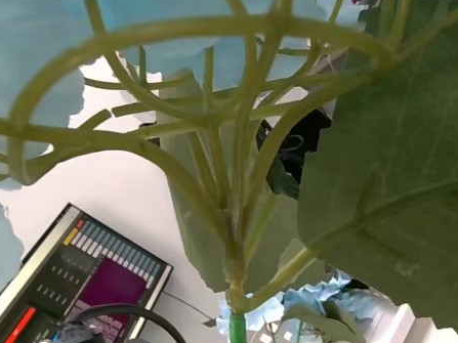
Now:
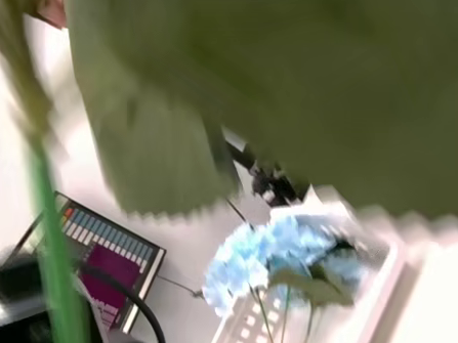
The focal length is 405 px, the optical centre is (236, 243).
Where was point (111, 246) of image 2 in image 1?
[119, 260]
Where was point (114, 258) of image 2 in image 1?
[122, 272]
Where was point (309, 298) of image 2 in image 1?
[321, 334]
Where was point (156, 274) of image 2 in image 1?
[162, 290]
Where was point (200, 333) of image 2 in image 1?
out of view
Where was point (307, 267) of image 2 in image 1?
[322, 304]
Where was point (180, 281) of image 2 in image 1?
[186, 298]
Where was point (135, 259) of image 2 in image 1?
[142, 274]
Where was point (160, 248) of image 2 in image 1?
[168, 264]
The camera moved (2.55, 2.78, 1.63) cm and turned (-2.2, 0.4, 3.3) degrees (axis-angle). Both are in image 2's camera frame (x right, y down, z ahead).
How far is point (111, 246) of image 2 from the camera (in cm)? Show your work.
In image 1: (119, 260)
Lens distortion: small
Without the rotation = (119, 260) rotated by (2.2, -0.4, -3.3) degrees = (117, 251)
Disparity in x = 117 - 111 = 6 px, too small to triangulate
Estimated depth ≈ 199.0 cm
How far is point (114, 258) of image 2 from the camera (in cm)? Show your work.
In image 1: (122, 272)
Lens distortion: small
Without the rotation = (122, 272) rotated by (2.2, -0.4, -3.3) degrees = (121, 263)
Disparity in x = 121 - 114 = 7 px, too small to triangulate
Estimated depth ≈ 196.6 cm
